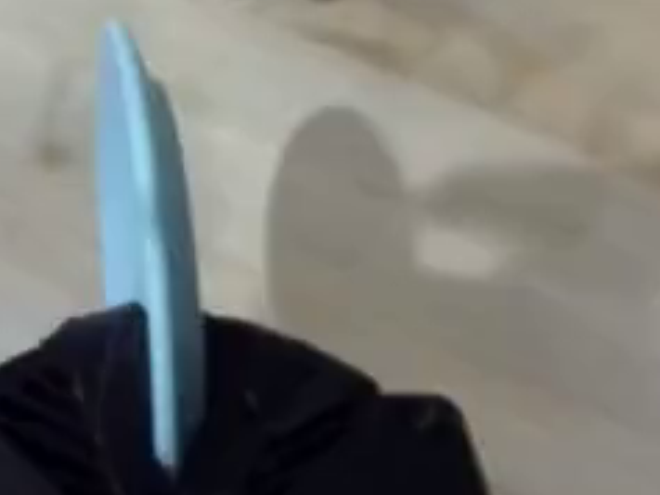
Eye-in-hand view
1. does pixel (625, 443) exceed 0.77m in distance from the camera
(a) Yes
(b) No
(b) No
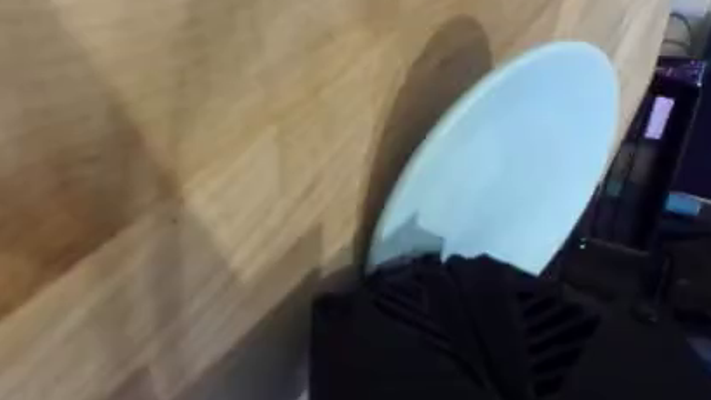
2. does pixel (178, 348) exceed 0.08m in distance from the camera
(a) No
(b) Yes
(b) Yes
